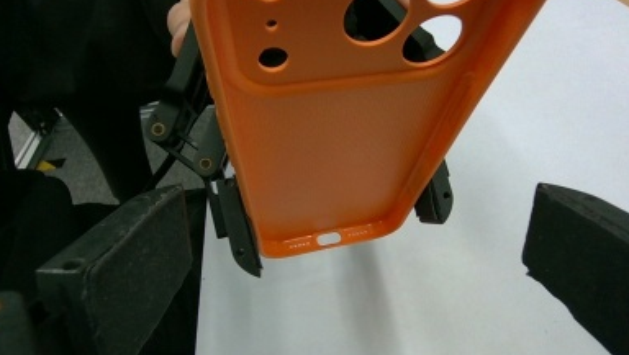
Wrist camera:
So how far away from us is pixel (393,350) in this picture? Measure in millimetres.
195 mm

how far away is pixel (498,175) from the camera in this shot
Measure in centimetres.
26.9 cm

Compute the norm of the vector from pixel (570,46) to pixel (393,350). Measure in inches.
15.1 in

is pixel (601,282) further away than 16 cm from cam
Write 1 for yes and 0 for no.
0

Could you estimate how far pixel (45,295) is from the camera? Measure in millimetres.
56 mm

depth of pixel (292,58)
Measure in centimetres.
9.0 cm

